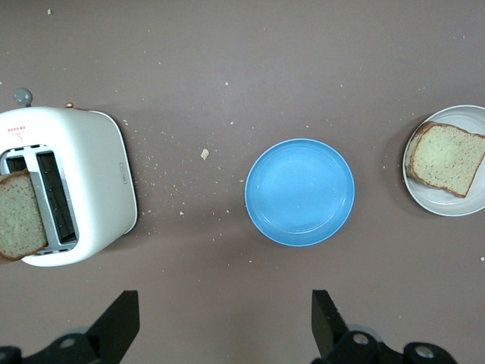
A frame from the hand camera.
If something struck the toaster on its left as seen in the photo, would the toaster move toward the middle or the edge of the frame?
A. the edge
B. the middle
-> B.
If the image were rotated 180 degrees, which side would the toaster be on, left or right?
A. right
B. left
-> A.
